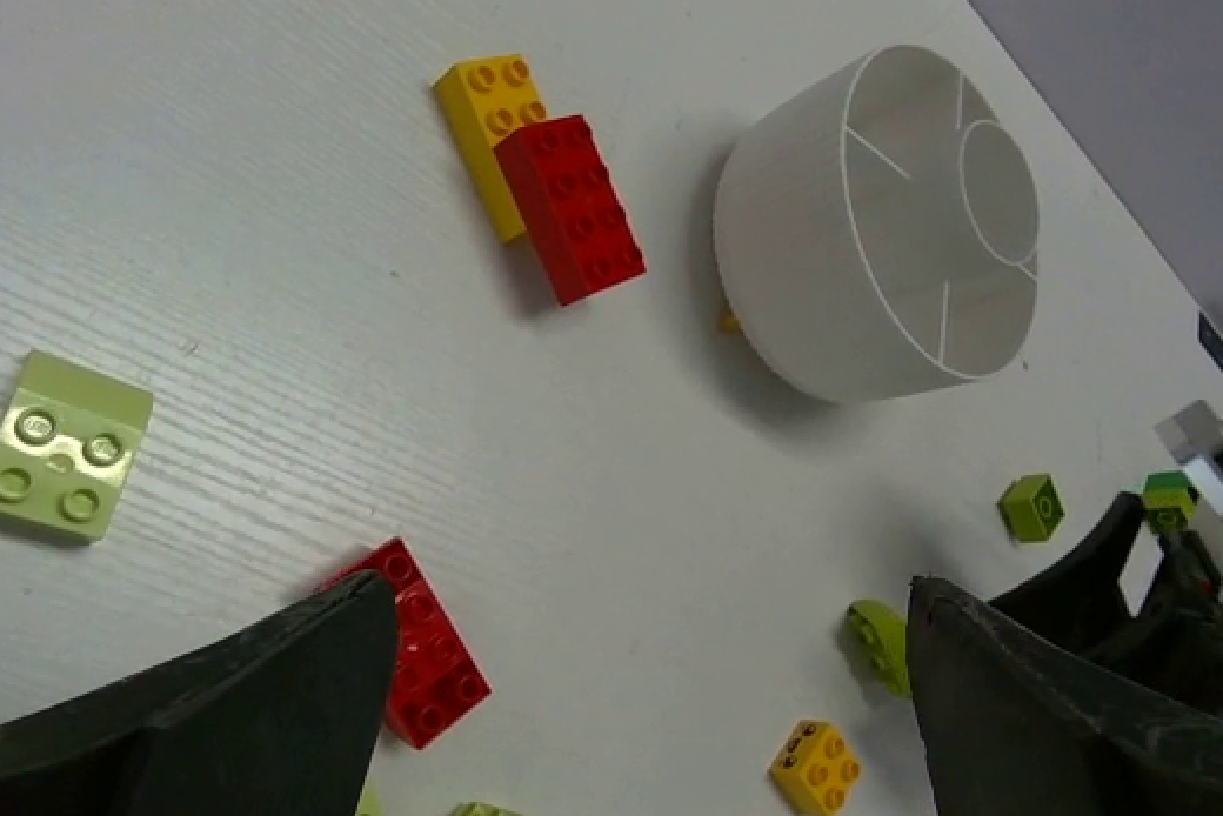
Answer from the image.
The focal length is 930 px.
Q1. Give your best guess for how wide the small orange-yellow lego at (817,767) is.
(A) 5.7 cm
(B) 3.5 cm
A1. (B) 3.5 cm

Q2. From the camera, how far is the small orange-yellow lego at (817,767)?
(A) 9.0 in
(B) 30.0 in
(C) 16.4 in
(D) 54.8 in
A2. (C) 16.4 in

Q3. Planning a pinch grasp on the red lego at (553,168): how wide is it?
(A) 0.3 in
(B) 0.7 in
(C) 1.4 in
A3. (C) 1.4 in

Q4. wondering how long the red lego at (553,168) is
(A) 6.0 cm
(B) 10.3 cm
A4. (A) 6.0 cm

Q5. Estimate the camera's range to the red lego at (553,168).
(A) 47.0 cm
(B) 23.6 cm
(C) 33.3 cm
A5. (C) 33.3 cm

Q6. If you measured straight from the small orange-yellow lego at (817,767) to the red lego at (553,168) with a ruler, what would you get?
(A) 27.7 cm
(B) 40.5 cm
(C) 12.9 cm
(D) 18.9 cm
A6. (A) 27.7 cm

